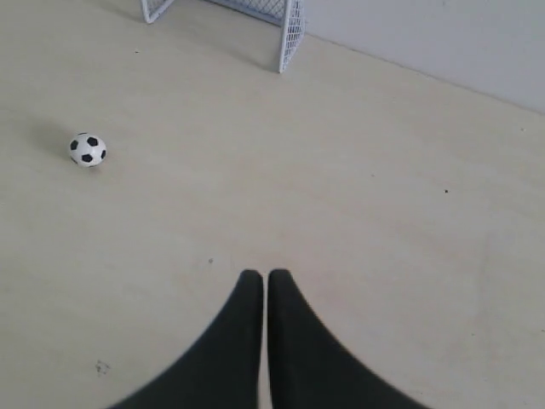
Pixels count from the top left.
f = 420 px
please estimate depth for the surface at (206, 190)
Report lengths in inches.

approx. 17.6 inches

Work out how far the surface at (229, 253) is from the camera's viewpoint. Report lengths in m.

approx. 0.412 metres

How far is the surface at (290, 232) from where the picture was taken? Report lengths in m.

approx. 0.428 metres

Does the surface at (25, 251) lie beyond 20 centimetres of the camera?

yes

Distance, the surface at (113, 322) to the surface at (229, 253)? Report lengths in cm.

approx. 11.8 centimetres

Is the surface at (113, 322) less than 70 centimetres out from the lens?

yes

